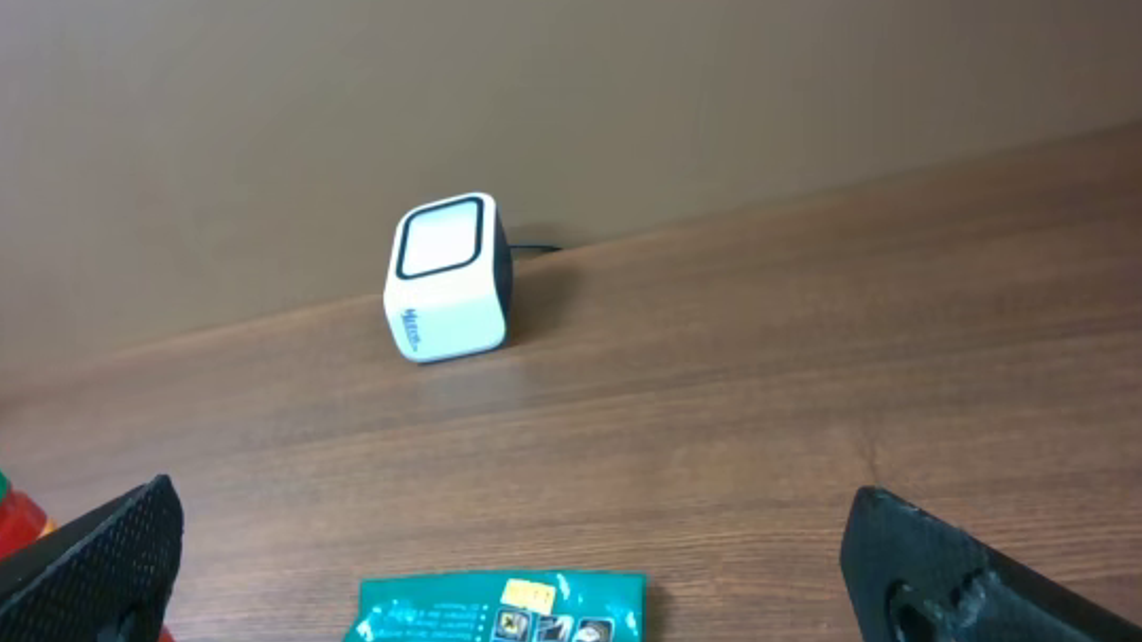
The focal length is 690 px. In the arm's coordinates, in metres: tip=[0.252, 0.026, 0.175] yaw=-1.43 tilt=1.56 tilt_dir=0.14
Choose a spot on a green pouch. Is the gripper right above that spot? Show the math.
Green pouch: at (479, 609)
Where the gripper would land: below the picture
Error right in the picture ~ -0.066 m
Error up in the picture ~ 0.126 m
Picture right, in the arm's axes = (cos(yaw), sin(yaw)) = (cos(-1.43), sin(-1.43)) = (0.140, -0.990)
Picture up, in the arm's axes = (-sin(yaw), cos(yaw)) = (0.990, 0.140)
Move = error right * picture right + error up * picture up = -0.066 * (0.140, -0.990) + 0.126 * (0.990, 0.140) = (0.116, 0.083) m
Target = tip + move = (0.252, 0.026) + (0.116, 0.083) = (0.368, 0.109) m
Length of the move = sqrt(0.116**2 + 0.083**2) = 0.143 m
Lined up (within 0.02 m)? 0.143 >= 0.02, so no
